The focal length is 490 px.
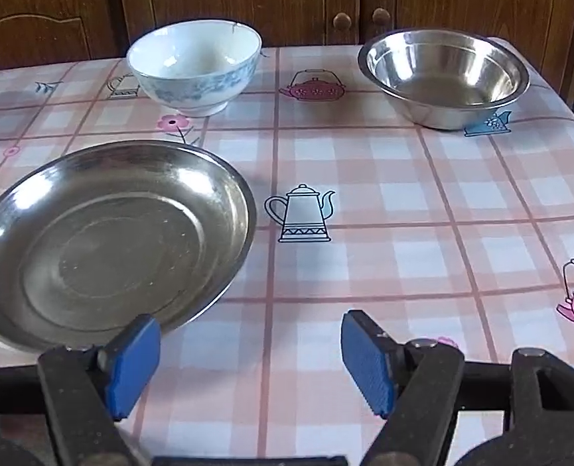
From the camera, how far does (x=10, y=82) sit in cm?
56.6

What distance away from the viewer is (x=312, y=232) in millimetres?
358

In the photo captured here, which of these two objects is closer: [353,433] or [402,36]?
[353,433]

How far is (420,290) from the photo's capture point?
1.028ft

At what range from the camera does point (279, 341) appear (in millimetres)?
290

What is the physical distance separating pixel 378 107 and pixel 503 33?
1.265 ft

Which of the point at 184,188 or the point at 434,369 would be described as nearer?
the point at 434,369

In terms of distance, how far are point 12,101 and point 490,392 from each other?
60.7cm

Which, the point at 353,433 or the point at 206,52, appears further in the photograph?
the point at 206,52

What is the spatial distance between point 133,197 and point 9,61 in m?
0.610

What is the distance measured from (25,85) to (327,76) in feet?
1.253

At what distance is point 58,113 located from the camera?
49.5cm

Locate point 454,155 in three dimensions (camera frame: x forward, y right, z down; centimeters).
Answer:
(42.0, 15.0, -6.7)

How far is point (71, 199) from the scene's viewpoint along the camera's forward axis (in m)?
0.377

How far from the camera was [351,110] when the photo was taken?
48.0cm

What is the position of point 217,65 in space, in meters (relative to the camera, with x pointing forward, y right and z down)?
(0.492, -0.071, -0.174)

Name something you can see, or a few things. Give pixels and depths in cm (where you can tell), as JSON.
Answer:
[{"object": "polished steel bowl", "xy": [443, 83], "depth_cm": 49.1}, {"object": "steel plate", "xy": [108, 246], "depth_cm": 34.7}, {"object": "deeper blue-patterned bowl", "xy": [194, 67]}]

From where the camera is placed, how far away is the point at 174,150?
1.273 feet
